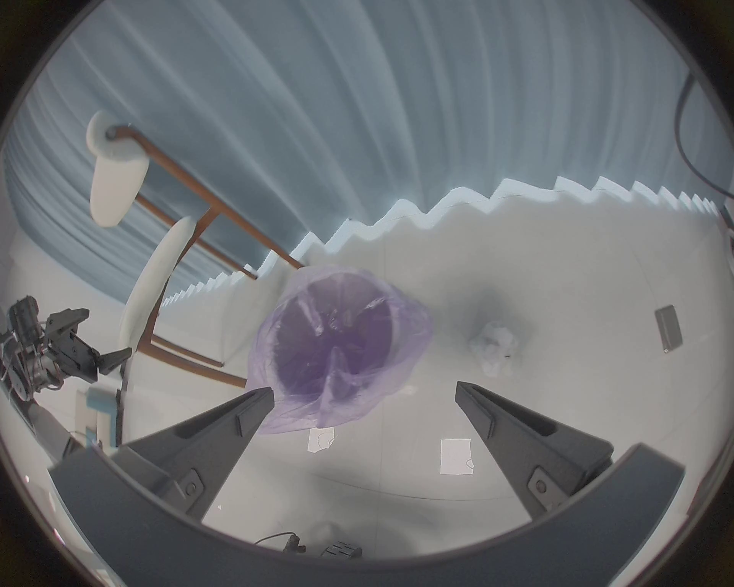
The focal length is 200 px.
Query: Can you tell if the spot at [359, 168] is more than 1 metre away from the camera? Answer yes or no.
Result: no
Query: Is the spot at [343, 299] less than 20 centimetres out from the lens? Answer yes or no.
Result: no
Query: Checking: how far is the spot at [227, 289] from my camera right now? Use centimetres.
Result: about 95.0 centimetres
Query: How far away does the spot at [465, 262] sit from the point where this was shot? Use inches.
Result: about 19.9 inches
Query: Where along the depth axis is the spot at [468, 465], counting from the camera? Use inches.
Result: about 11.6 inches
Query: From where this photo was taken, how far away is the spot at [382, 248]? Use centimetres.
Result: about 64.9 centimetres
